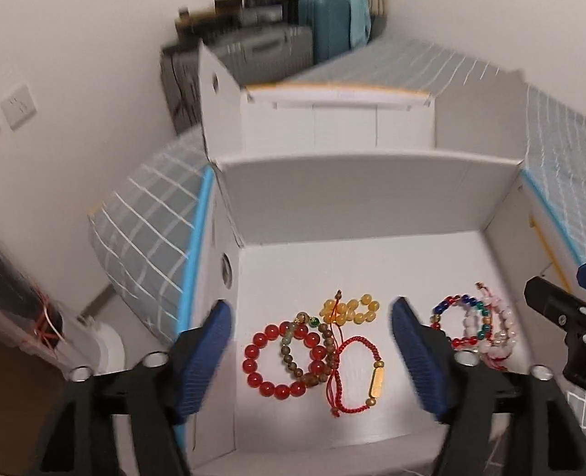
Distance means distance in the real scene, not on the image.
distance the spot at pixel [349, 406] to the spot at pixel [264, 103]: 43 cm
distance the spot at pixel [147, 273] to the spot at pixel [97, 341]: 69 cm
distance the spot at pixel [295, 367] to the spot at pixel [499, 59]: 132 cm
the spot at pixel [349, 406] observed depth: 21 cm
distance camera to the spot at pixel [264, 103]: 42 cm
